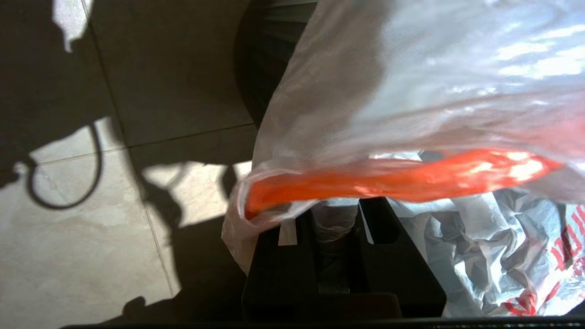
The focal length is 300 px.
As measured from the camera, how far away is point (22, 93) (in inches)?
11.93

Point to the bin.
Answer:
[260,59]

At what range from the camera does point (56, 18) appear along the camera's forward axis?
0.29m

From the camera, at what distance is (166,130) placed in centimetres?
38.6

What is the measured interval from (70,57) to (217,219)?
28.7 cm

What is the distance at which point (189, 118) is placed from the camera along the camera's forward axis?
15.50 inches

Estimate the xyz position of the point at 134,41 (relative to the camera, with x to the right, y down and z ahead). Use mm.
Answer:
(-177, -141, 330)

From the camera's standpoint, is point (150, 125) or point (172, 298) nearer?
point (150, 125)

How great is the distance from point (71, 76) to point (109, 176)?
0.12m

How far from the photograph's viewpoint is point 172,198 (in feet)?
1.41

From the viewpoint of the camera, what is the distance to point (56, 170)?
346 millimetres

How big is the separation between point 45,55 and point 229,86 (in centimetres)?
19.5

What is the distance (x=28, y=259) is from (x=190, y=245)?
20.0 cm

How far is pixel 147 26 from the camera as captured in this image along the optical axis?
329mm

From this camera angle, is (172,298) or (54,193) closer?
(54,193)

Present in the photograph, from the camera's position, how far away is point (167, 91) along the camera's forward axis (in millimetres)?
366

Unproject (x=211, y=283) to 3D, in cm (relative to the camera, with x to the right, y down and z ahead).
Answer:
(-14.5, 20.9, 52.9)
